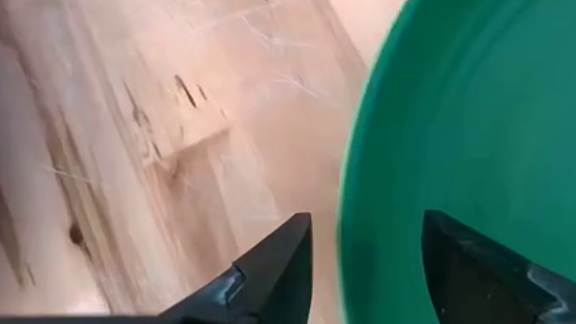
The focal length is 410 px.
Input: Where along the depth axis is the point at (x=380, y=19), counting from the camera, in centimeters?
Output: ~15.1 centimeters
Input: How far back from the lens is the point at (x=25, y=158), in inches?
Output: ~7.1 inches
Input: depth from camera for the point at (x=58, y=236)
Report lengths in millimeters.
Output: ~175 millimeters
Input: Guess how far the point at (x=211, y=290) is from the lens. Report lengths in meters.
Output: ~0.065 meters
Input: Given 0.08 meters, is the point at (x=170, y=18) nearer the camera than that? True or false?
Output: false
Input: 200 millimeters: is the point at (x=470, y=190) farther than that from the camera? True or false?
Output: false
